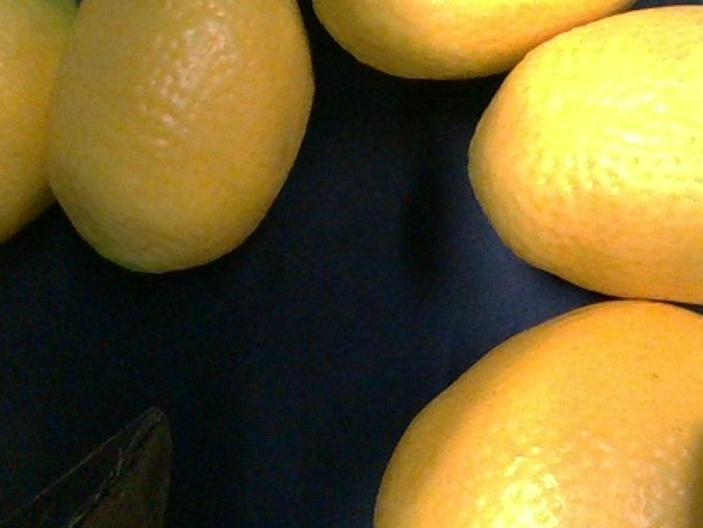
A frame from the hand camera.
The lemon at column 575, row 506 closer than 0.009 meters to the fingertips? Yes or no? No.
